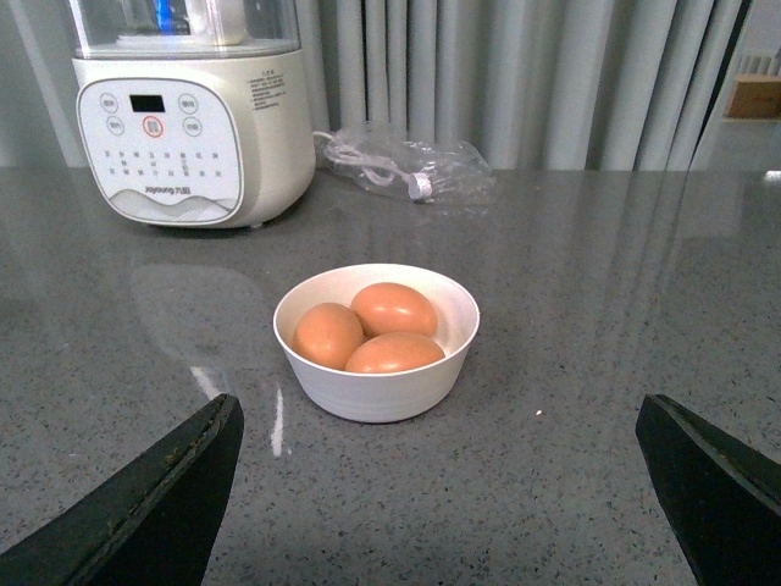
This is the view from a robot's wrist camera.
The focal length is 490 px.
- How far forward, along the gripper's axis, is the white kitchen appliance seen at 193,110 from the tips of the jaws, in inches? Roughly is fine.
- Estimated 14 in.
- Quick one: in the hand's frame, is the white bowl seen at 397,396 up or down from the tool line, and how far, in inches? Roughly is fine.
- It's 4 in down.
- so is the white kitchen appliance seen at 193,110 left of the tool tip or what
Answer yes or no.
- yes
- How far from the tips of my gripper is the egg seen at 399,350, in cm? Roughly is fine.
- Around 15 cm, I'd say.
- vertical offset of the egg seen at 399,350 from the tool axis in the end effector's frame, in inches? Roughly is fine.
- Move 3 in down.
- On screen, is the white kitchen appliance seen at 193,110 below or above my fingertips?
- In the camera image, the white kitchen appliance seen at 193,110 is above the fingertips.
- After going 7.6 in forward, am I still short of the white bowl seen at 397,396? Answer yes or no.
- no
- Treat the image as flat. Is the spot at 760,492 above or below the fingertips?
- In the image, the spot at 760,492 is below the fingertips.
